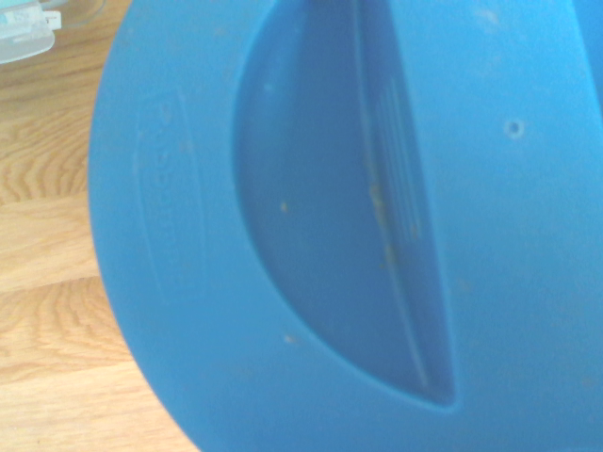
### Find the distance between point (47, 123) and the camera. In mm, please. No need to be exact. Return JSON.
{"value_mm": 336}

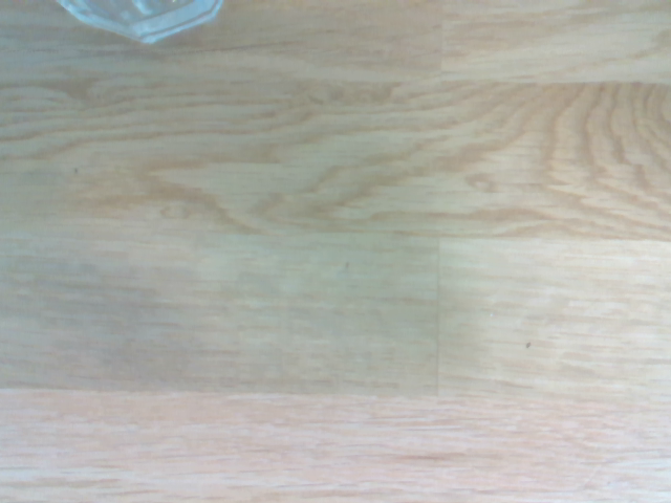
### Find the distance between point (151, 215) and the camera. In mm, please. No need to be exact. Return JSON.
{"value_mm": 204}

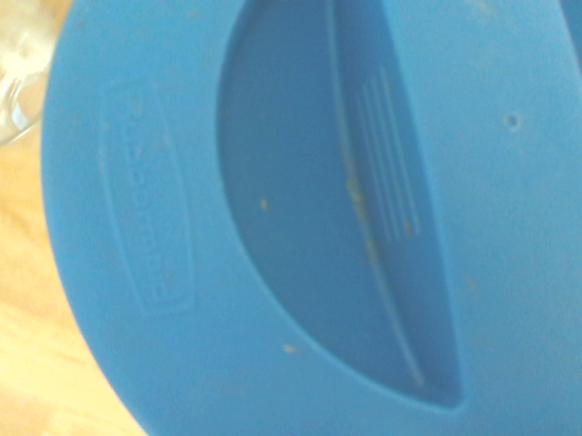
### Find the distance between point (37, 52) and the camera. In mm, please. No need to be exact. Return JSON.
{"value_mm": 413}

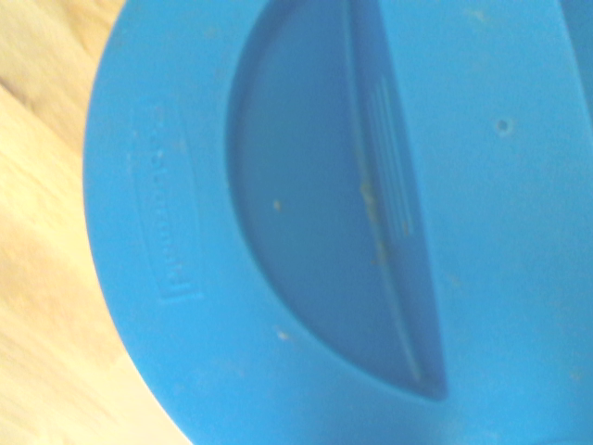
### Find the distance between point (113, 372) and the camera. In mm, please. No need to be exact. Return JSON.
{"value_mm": 406}

